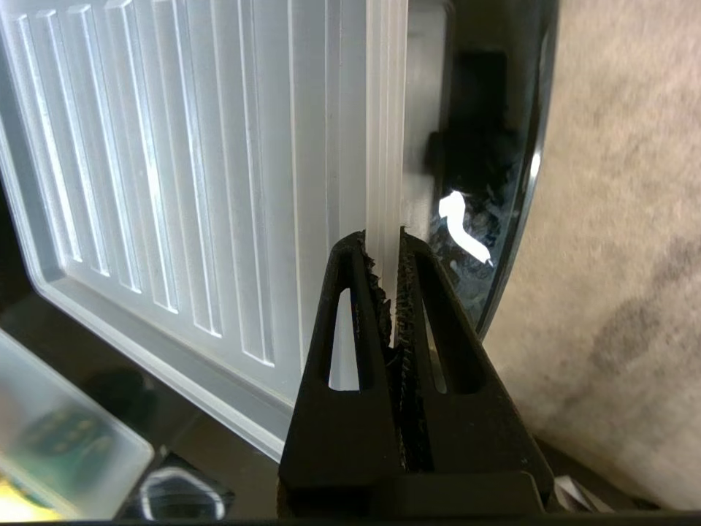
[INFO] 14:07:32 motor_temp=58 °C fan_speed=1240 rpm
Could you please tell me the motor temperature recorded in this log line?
58 °C
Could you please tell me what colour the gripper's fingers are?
The gripper's fingers are black.
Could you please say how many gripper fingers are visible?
Two gripper fingers are visible.
How far does the camera sit from the ribbed lid @ 173,175? (in centimetres) Tell me briefly.
It's 20.7 centimetres away.
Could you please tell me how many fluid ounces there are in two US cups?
There are 16 US fluid ounces in two US cups.
I want to know how far the point at 611,117 is from the camera. (in centimetres) Tell me briefly.
The depth is 56.7 centimetres.
what's the gap in depth from the point at 171,246 to the point at 682,74
(in centimetres) Tell me briefly.
It's 31.6 centimetres farther away.
For this image, is the camera closer to the point at 312,68 or not, when compared with the point at 296,337? Answer yes or no.
Yes
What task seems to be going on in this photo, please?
The gripper seems to be grasping the edge of a translucent, ridged plastic piece, perhaps to lift or move it.
